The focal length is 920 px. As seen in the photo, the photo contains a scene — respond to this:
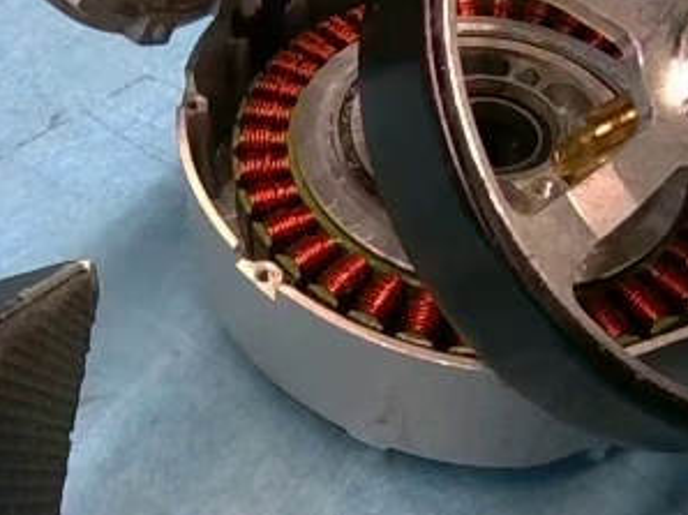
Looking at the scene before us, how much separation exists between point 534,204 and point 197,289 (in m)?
0.063

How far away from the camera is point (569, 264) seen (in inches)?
3.86

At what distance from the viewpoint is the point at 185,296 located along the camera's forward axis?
0.471ft

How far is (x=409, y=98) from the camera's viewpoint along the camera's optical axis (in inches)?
3.66

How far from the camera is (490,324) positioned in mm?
94

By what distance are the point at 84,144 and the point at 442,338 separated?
84 mm

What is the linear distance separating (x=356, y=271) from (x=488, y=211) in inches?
1.31

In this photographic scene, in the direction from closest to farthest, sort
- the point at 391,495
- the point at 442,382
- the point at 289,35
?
the point at 442,382, the point at 391,495, the point at 289,35

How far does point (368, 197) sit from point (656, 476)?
5.5 cm

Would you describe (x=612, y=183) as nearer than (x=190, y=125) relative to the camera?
Yes

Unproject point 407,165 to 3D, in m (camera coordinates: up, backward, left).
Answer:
(0.010, -0.095, -0.007)

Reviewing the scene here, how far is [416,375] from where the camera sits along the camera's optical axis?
4.09 inches

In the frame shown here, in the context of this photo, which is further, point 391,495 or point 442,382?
point 391,495

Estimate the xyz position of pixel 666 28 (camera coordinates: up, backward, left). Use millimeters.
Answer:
(28, -112, -40)

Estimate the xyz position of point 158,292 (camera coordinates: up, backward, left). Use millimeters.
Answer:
(-5, -144, 29)

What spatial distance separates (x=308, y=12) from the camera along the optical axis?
6.01 inches

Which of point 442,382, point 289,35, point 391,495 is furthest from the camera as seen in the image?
point 289,35

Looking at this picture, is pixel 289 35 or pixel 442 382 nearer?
pixel 442 382

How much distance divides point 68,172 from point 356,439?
2.80 inches

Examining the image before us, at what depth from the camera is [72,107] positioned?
6.71 inches

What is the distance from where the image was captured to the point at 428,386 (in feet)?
0.344

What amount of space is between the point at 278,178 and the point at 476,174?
0.045 metres

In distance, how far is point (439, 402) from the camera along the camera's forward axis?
106 millimetres
